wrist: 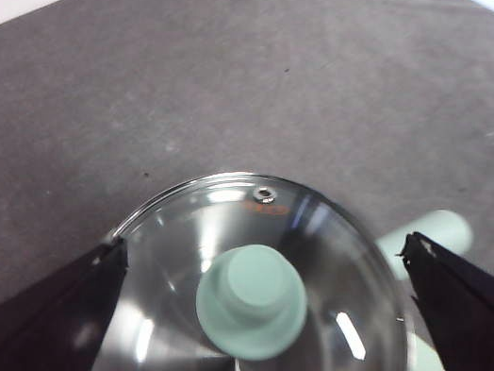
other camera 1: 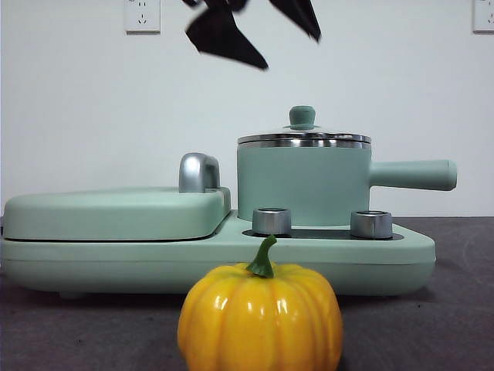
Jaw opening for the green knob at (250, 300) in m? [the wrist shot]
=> 0.049
